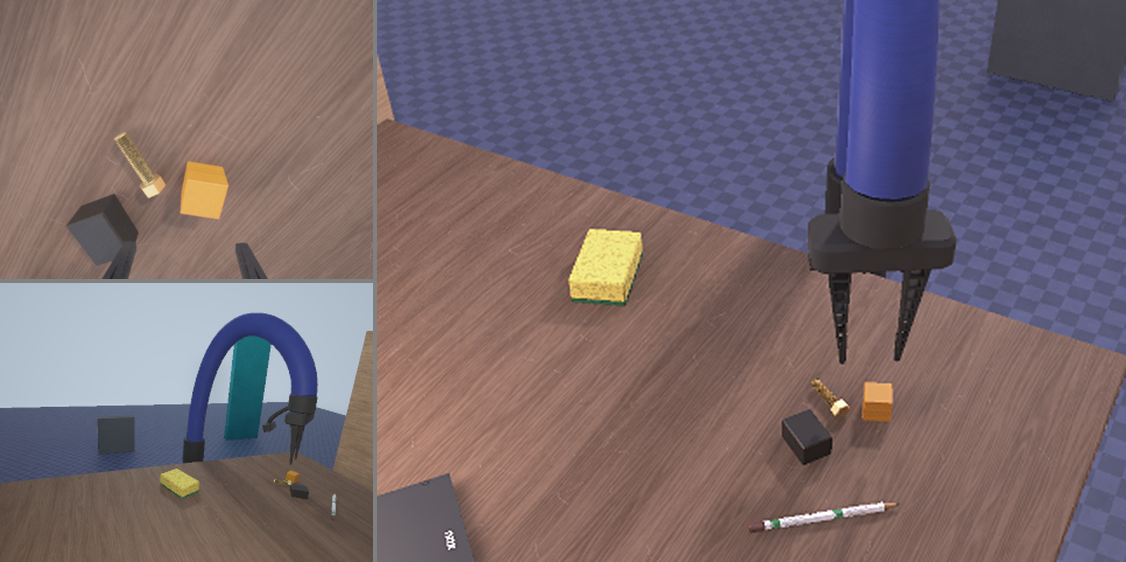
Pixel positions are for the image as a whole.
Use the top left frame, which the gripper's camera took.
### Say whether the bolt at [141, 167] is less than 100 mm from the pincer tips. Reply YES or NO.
YES

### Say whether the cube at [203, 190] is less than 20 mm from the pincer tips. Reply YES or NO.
NO

